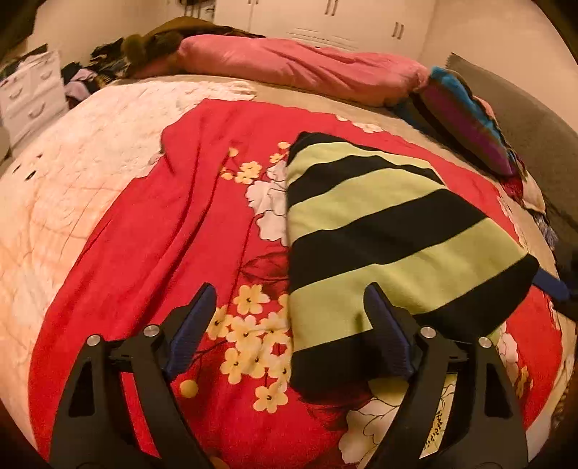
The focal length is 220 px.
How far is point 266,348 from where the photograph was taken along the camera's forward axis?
0.472 feet

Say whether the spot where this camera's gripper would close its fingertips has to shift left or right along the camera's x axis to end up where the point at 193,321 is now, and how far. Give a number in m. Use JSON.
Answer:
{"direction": "left", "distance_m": 0.041}

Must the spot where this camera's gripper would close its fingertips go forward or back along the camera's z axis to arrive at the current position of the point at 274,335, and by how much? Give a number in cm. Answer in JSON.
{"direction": "forward", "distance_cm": 2.1}

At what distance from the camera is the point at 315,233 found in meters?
0.172

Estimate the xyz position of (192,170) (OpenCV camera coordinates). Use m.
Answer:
(-0.113, -0.070, 0.239)

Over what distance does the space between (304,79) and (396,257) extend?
669 millimetres

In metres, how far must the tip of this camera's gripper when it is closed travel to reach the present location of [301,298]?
0.023

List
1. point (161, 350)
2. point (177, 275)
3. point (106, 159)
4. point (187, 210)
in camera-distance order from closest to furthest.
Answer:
point (161, 350), point (177, 275), point (187, 210), point (106, 159)

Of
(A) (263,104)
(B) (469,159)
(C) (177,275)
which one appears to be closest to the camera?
(C) (177,275)

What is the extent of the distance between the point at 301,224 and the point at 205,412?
6.45 inches

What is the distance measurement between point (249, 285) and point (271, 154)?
0.655 feet

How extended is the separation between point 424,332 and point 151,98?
673 mm

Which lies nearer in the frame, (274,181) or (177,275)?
(177,275)

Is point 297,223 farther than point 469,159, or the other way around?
point 469,159

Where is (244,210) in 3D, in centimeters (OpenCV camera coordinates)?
(-4.7, -2.0, 23.0)

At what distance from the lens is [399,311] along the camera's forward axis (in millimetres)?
86

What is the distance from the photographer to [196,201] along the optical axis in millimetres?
221

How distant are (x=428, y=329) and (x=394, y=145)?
0.433 m

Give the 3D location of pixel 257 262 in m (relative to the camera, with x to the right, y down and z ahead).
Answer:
(-0.027, 0.029, 0.193)

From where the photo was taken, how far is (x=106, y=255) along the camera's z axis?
15.9 centimetres

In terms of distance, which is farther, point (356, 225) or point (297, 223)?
point (297, 223)

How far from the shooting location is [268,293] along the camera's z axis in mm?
175

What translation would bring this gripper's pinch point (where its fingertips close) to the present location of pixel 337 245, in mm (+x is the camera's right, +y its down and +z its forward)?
(35, -24, 25)

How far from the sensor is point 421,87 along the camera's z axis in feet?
1.774

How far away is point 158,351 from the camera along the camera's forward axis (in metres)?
0.062

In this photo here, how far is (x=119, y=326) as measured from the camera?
0.381 ft

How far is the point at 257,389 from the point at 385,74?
2.825 feet
